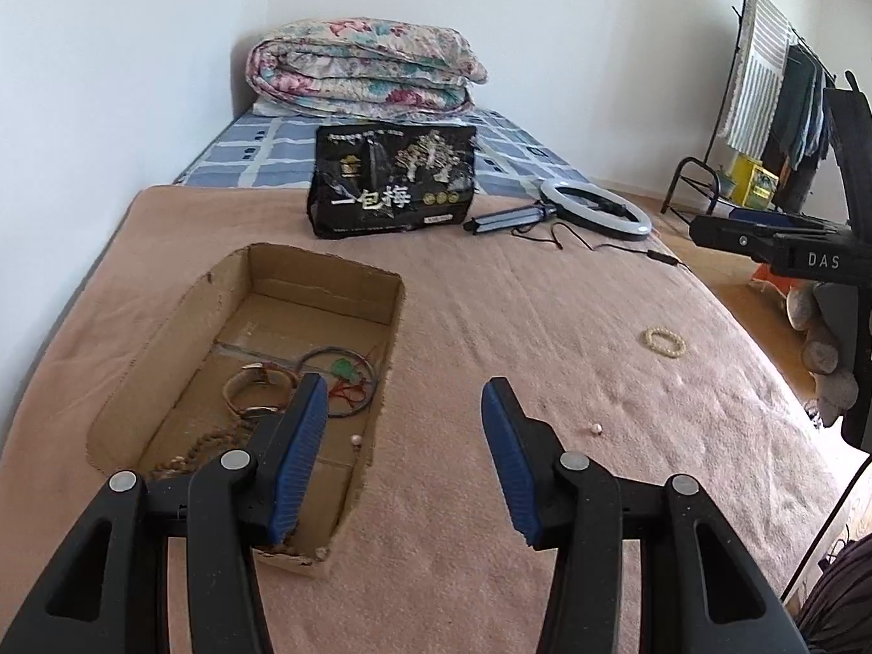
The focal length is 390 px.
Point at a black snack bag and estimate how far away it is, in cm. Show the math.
Position in the image: (391, 189)
Edge pixels: (389, 232), (392, 122)
Size in pixels = √((392 − 389)² + (232 − 122)²) = 110 px
Real size ≈ 15.1 cm
Distance = focal length × real size / size in pixels = 390 × 15.1 / 110 = 53.5 cm
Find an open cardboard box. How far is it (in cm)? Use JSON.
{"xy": [330, 278], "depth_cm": 37.5}
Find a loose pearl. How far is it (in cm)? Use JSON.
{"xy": [596, 428], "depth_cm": 30.8}
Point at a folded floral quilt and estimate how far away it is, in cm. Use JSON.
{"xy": [362, 65], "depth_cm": 105.5}
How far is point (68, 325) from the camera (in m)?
0.31
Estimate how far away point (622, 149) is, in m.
1.84
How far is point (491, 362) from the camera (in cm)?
37.0
